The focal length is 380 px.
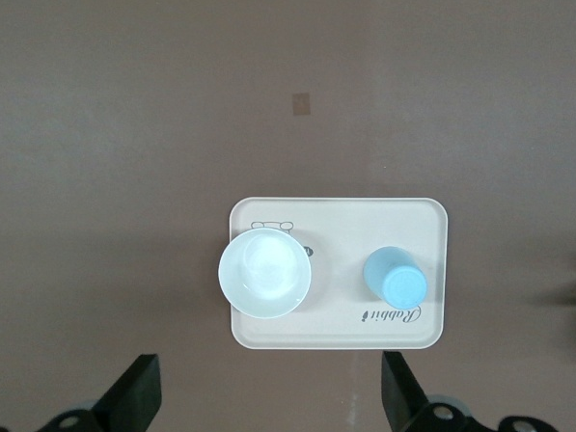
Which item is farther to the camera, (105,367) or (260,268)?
(105,367)

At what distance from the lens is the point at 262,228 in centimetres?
48.2

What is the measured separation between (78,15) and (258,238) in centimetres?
38.9

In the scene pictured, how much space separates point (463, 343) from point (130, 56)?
2.057ft

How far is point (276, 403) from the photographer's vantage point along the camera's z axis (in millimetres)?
558

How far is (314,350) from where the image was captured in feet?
1.800

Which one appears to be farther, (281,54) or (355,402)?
(355,402)

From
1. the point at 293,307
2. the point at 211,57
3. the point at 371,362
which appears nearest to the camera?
the point at 293,307

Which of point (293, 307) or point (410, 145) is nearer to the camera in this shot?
point (293, 307)

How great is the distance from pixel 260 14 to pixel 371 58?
163mm

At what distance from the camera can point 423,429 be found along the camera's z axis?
96 mm

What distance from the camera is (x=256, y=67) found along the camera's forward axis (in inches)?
20.18

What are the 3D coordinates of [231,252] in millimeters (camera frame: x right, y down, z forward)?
(-75, 48, 494)

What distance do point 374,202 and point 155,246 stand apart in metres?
0.319

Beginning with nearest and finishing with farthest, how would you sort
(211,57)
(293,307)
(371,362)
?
1. (293,307)
2. (211,57)
3. (371,362)

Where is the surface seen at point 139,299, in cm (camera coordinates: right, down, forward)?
(-21.7, 12.2, 54.8)

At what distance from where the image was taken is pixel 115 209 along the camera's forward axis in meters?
0.536

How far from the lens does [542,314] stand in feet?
1.757

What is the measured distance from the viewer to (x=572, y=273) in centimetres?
52.8

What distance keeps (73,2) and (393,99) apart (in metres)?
0.454

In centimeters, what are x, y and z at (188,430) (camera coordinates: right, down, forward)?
(-15.1, 32.6, 56.5)

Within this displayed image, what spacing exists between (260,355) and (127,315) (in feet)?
0.669

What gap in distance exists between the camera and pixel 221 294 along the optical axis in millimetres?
544
